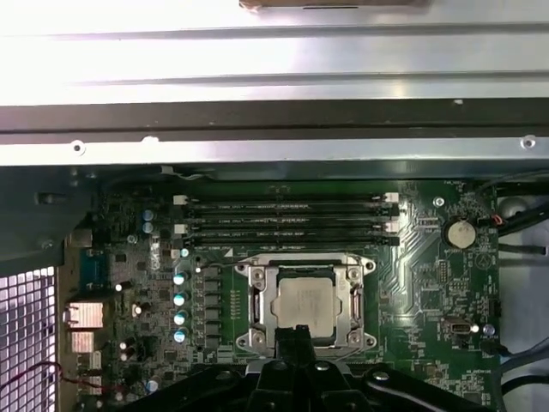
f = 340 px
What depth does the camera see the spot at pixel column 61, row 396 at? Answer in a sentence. It's about 0.218 m away.
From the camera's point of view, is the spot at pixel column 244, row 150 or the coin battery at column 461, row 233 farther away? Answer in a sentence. I think the coin battery at column 461, row 233.
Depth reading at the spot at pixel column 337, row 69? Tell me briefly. 0.278 m or so.
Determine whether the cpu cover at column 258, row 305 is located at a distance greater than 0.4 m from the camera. no
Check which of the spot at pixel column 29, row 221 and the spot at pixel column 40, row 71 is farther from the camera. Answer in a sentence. The spot at pixel column 40, row 71 is further.
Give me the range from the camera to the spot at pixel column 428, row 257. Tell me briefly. Close to 0.250 m.
